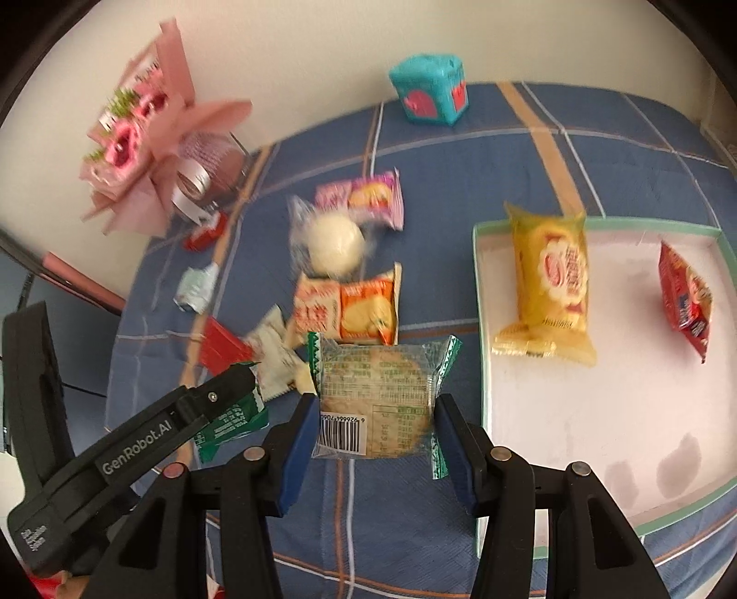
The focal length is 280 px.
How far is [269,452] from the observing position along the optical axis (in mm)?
77

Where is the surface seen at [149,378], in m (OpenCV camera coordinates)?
(-0.353, 0.084, 0.340)

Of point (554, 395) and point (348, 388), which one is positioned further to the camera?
point (554, 395)

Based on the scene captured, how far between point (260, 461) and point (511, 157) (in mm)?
323

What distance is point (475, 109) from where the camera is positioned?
28.0 cm

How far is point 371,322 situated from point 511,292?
107mm

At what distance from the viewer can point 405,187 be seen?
26.8 centimetres

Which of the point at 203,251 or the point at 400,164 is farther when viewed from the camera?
the point at 203,251

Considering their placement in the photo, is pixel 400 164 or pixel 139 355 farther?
pixel 139 355

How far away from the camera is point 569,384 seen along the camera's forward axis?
0.159 meters

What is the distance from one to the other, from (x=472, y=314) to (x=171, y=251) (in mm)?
556

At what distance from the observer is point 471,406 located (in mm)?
182

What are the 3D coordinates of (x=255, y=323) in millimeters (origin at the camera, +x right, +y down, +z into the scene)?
(-125, -2, 282)

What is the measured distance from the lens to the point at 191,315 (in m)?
0.338

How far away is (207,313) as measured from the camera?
0.323 metres

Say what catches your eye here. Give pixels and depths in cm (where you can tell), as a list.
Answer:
- pink bouquet [148, 138]
- red packet [687, 300]
- white tray [576, 424]: 14.8 cm
- teal cube box [431, 90]: 24.2 cm
- yellow packet [551, 281]: 14.0 cm

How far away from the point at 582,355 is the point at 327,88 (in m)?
0.493

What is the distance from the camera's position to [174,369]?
31.6 centimetres
